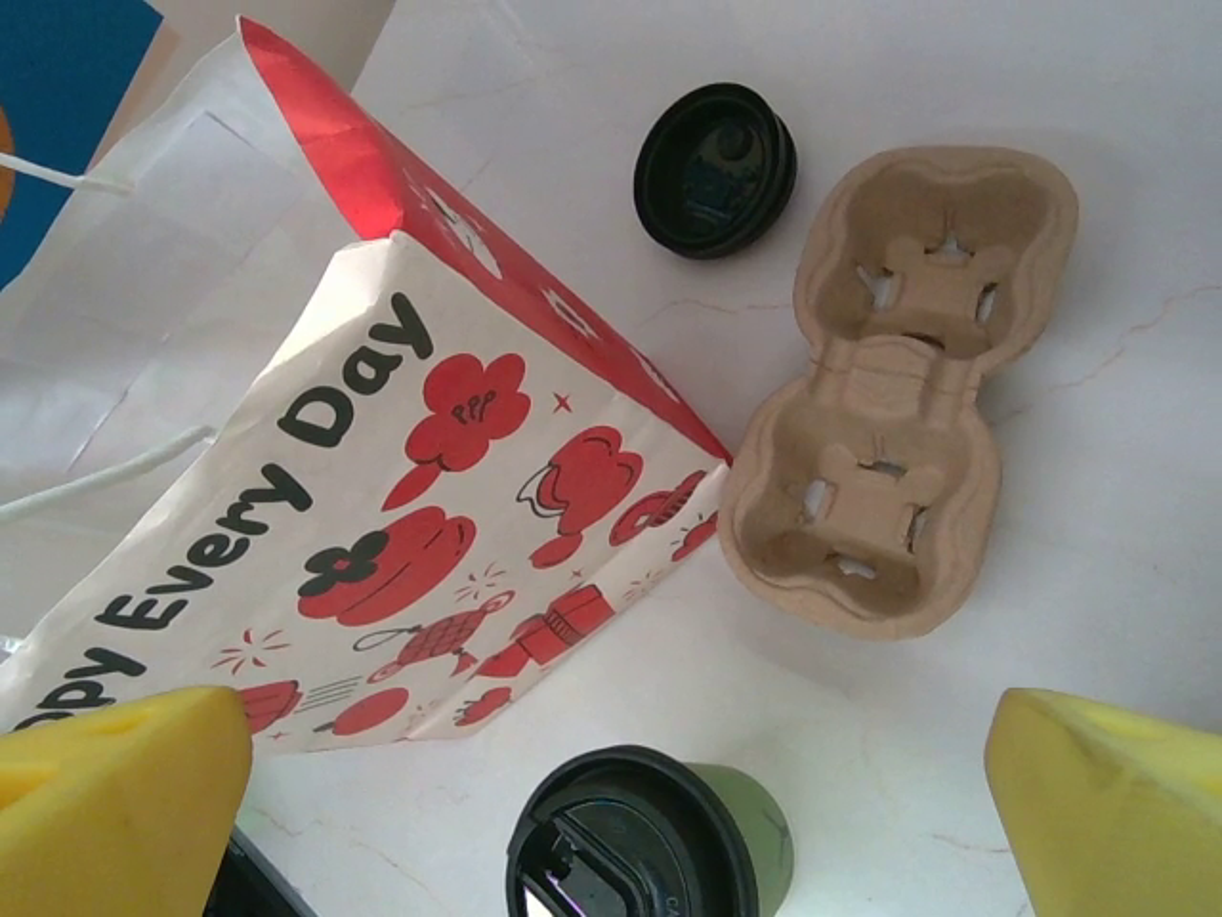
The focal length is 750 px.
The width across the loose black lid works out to 3.5 inches.
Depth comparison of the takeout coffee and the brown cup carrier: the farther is the brown cup carrier.
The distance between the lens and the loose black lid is 16.5 inches.
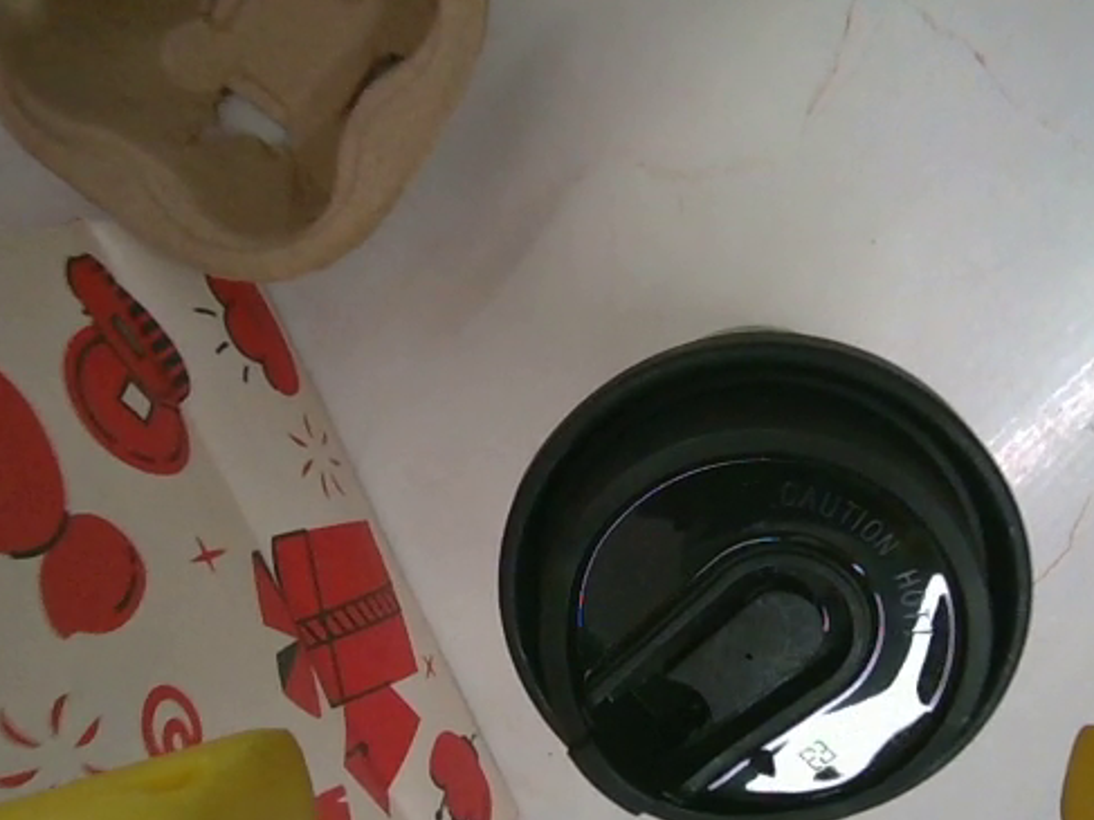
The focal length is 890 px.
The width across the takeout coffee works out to 3.3 inches.
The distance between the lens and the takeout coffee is 5.2 inches.
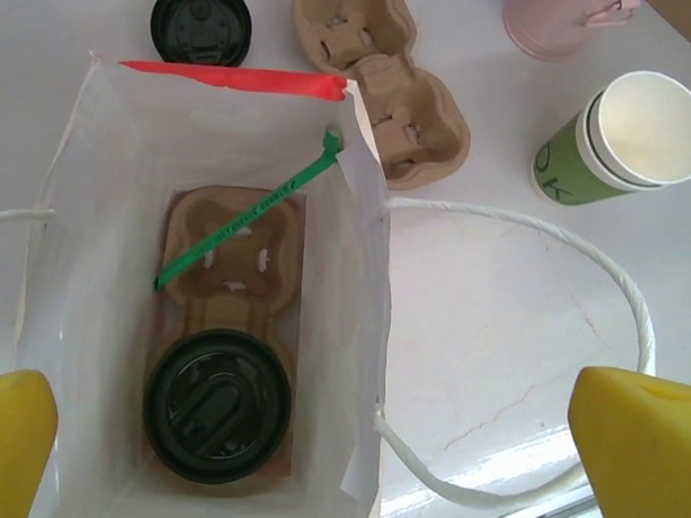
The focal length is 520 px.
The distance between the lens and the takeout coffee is 11.8 inches.
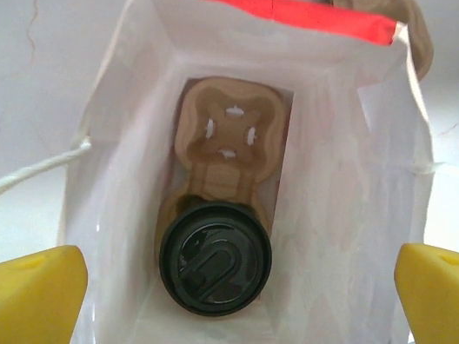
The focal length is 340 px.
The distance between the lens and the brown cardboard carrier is 15.2 inches.
